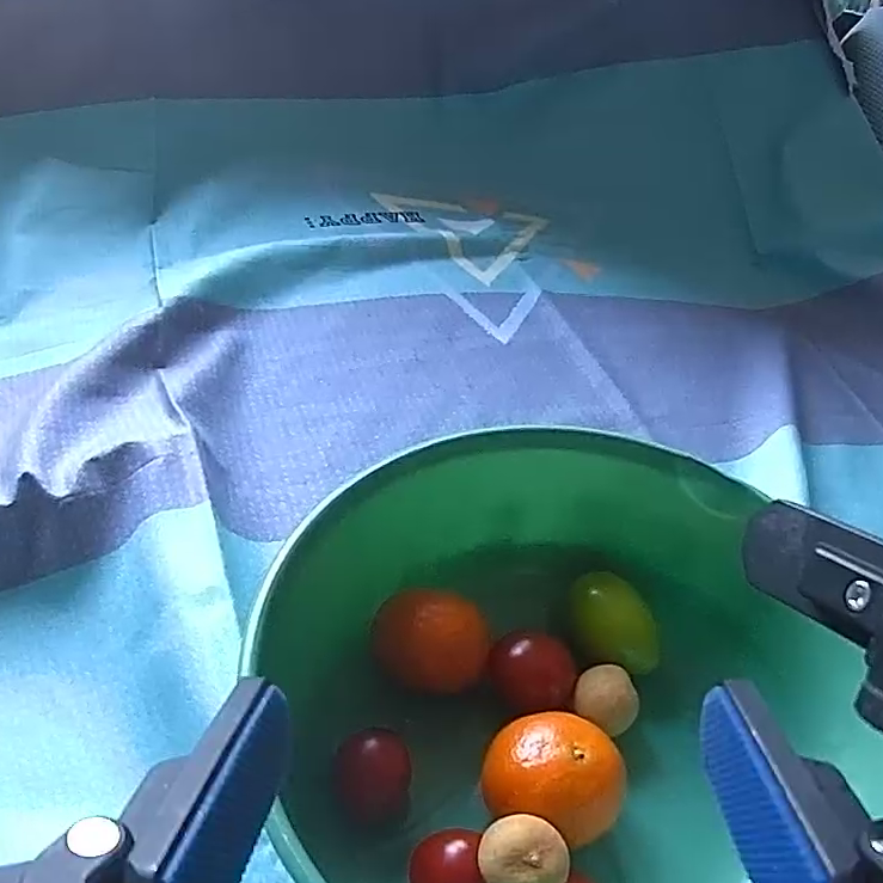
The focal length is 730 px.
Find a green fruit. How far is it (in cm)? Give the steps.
Pixel: (612, 620)
Edges: (572, 629), (653, 618)
Apparent size = √((653 - 572)² + (629 - 618)²) = 82 px
Real size ≈ 3.1 cm
Distance from the camera = focal length · real size / apparent size = 730 · 3.1 / 82 = 27.6 cm
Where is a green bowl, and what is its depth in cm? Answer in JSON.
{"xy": [479, 488], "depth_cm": 26.4}
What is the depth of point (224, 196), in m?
0.465
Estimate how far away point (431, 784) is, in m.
0.234
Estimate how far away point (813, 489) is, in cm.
40.8
